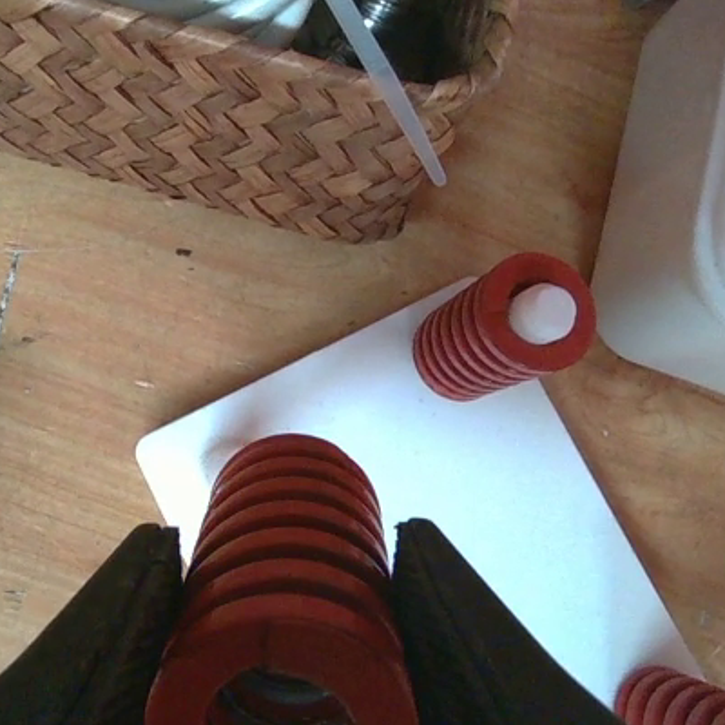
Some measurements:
To fit around the small red spring at pixel column 519, row 325, the fingers should spread 28 mm.
The large spring at pixel column 669, row 705 lies at roughly 182 mm from the camera.
